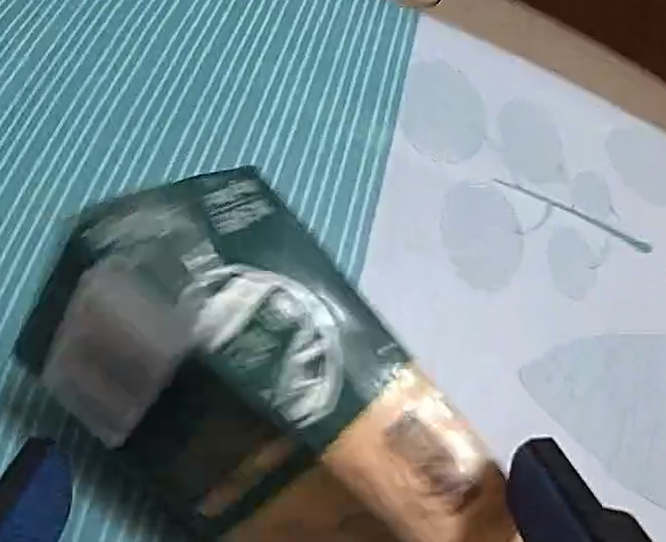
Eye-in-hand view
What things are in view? A dark green and orange-brown package, a striped teal surface, a pale surface with leaf shapes, and two dark gripper tips.
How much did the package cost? The photo can't show what the package cost.
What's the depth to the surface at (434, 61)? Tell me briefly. Approximately 209 mm.
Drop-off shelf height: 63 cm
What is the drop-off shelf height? 63 cm
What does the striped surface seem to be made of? Possibly fabric or printed plastic
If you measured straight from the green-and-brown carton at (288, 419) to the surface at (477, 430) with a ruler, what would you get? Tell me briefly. Approximately 75 mm.
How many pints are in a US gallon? 8 pints
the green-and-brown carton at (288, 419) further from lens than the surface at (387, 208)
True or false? False
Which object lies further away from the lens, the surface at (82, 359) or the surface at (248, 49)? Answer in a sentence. The more distant is the surface at (248, 49).
